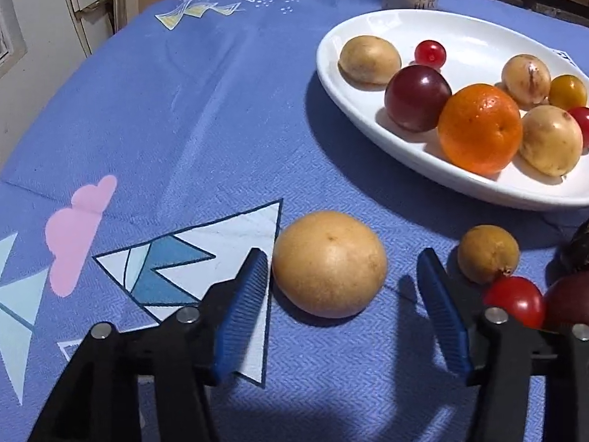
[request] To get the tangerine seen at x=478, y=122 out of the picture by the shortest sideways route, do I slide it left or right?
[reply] right
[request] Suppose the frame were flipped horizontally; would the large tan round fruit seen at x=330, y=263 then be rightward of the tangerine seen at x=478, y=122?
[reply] yes
